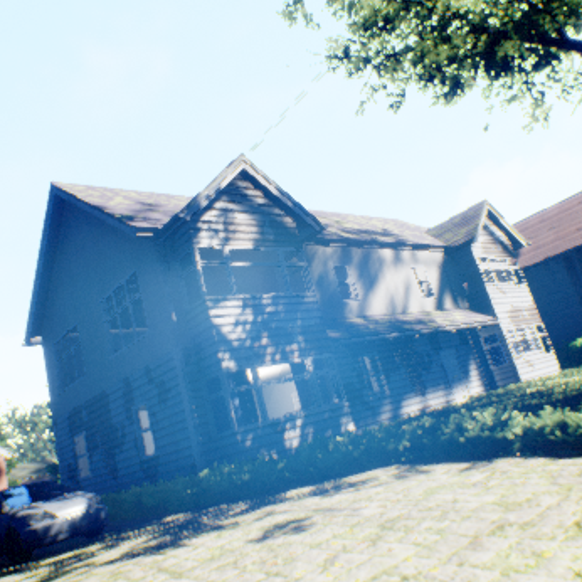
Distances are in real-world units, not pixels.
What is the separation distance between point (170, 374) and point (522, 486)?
9.79 meters

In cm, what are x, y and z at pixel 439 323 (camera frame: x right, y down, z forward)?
(578, 127, 2102)

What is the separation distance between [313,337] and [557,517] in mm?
10852

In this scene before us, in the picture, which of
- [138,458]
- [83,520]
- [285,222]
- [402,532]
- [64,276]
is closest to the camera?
[402,532]

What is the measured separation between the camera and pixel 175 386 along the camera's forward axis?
14.4 metres

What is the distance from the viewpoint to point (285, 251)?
58.3ft

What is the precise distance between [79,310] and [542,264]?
28924 mm

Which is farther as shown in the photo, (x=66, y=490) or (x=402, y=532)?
(x=66, y=490)

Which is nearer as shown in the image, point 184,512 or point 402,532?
point 402,532

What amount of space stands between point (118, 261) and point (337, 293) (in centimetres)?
764

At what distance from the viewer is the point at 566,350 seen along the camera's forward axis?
30.5 m

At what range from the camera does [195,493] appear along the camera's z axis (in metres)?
13.0

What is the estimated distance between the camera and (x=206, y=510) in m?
11.8

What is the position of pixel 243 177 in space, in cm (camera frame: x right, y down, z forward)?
(-152, -357, 1683)

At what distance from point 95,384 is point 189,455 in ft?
19.9

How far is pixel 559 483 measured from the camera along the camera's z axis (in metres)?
6.97

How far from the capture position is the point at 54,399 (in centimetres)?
2133

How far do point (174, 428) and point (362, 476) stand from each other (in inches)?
248

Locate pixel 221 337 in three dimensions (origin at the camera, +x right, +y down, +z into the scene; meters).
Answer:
(-1.84, 1.21, 14.12)

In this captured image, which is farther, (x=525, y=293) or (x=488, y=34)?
(x=525, y=293)

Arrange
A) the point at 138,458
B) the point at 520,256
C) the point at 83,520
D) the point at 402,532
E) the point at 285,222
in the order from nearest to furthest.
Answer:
the point at 402,532 → the point at 83,520 → the point at 138,458 → the point at 285,222 → the point at 520,256

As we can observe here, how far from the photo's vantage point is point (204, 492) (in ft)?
41.9

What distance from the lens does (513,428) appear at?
9.52m
